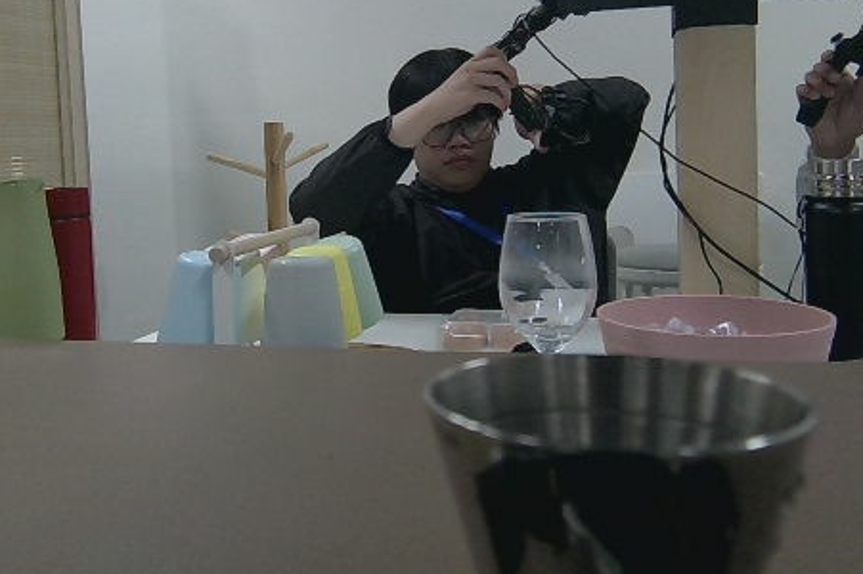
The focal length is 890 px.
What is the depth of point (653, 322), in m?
0.856
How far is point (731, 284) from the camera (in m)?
1.140
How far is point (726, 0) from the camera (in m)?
1.130
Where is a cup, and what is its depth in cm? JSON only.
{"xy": [624, 485], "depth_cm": 9.2}
